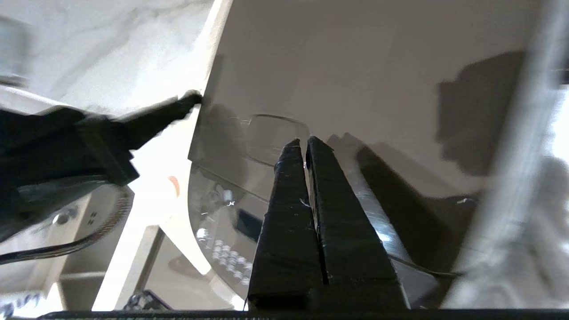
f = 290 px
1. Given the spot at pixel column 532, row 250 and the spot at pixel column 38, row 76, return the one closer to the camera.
the spot at pixel column 532, row 250
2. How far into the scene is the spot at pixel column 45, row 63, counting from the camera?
54.0 cm
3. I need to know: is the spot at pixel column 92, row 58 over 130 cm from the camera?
no
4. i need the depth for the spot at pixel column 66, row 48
55.5 cm
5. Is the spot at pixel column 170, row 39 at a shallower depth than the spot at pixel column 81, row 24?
no
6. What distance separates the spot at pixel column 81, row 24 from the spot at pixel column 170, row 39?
17.9 cm
